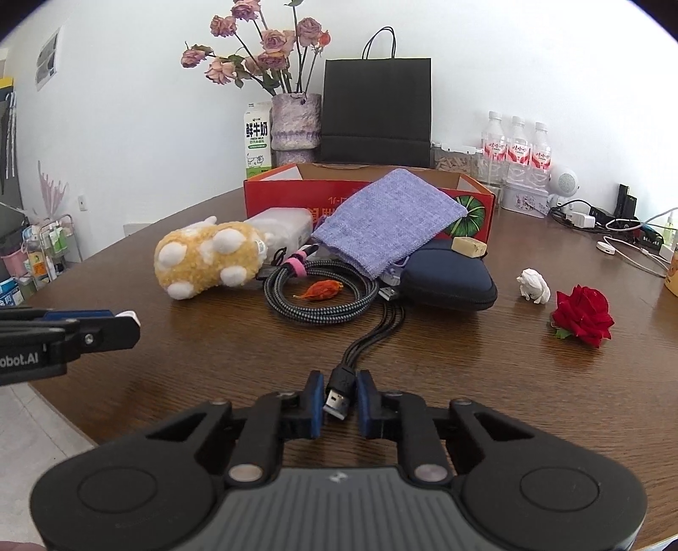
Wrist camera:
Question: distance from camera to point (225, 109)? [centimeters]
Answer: 80.4 cm, roughly.

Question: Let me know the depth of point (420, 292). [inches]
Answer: It's about 8.6 in away.

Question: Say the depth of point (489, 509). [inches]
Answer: Depth: 1.7 in.

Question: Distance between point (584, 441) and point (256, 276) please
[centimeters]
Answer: The distance is about 29.0 cm.

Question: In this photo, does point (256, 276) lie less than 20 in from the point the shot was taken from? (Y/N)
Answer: Y

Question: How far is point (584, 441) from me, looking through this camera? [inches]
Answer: I'd estimate 5.1 in.

